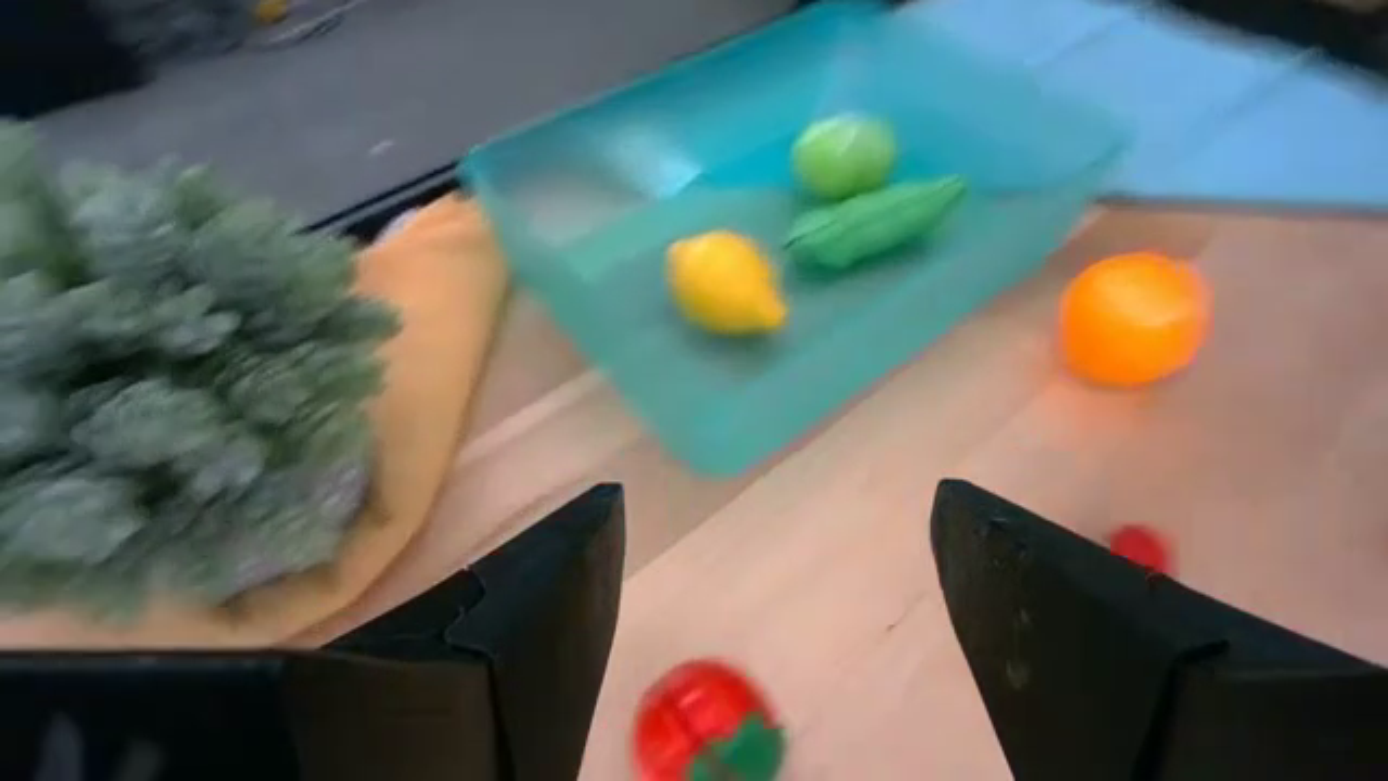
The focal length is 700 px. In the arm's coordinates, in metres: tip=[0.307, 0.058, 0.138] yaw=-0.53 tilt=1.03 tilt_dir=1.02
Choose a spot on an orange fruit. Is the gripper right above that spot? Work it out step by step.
Orange fruit: pixel (1135, 304)
Going straight down, the gripper lands at: (726, 718)
Offset right in the image ~ 0.172 m
Offset up in the image ~ 0.157 m
Image right, in the arm's axes = (cos(yaw), sin(yaw)) = (cos(-0.53), sin(-0.53)) = (0.863, -0.506)
Image up, in the arm's axes = (-sin(yaw), cos(yaw)) = (0.506, 0.863)
Move = offset right * image right + offset up * image up = 0.172 * (0.863, -0.506) + 0.157 * (0.506, 0.863) = (0.228, 0.048) m
Target = tip + move = (0.307, 0.058) + (0.228, 0.048) = (0.535, 0.106) m
Distance to move = sqrt(0.228**2 + 0.048**2) = 0.233 m
Lined up (within 0.02 m)? 0.233 >= 0.02, so no
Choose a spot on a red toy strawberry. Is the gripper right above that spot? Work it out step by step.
Red toy strawberry: pixel (710, 738)
Going straight down, the gripper lands at: (726, 718)
Offset right in the image ~ -0.005 m
Offset up in the image ~ -0.005 m
Image right, in the arm's axes = (cos(yaw), sin(yaw)) = (cos(-0.53), sin(-0.53)) = (0.863, -0.506)
Image up, in the arm's axes = (-sin(yaw), cos(yaw)) = (0.506, 0.863)
Move = offset right * image right + offset up * image up = -0.005 * (0.863, -0.506) + (-0.005) * (0.506, 0.863) = (-0.007, -0.002) m
Target = tip + move = (0.307, 0.058) + (-0.007, -0.002) = (0.300, 0.056) m
Distance to move = sqrt((-0.007)**2 + (-0.002)**2) = 0.007 m
Lined up (within 0.02 m)? 0.007 < 0.02, so yes
